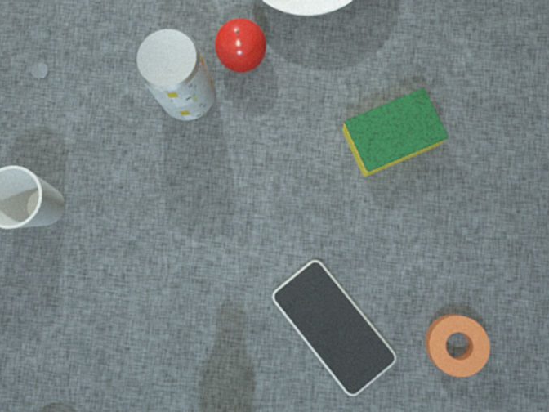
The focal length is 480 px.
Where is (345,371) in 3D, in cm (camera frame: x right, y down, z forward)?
(8.4, 19.7, 57.1)

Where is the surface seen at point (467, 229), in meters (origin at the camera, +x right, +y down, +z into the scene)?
(0.240, 0.029, 0.596)

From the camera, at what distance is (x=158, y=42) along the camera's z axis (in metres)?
0.529

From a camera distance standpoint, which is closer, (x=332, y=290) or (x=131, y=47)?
(x=332, y=290)

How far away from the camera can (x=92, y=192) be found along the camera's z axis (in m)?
0.622

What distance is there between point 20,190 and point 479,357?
59.0 centimetres

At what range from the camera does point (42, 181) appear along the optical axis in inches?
22.22

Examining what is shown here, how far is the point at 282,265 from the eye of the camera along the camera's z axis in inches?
23.59

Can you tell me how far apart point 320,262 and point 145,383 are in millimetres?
261

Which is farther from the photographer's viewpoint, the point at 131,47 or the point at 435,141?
the point at 131,47

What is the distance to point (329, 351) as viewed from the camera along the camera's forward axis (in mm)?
575

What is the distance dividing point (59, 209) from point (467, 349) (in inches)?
20.89

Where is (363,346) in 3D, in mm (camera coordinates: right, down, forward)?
(106, 168, 574)

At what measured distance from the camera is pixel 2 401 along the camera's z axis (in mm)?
590

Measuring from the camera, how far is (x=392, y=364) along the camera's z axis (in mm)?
571

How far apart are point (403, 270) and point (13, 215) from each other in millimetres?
484

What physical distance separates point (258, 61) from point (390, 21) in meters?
0.189

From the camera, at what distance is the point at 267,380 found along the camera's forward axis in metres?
0.581

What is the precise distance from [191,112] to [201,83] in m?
0.055

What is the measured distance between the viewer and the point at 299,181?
0.613m
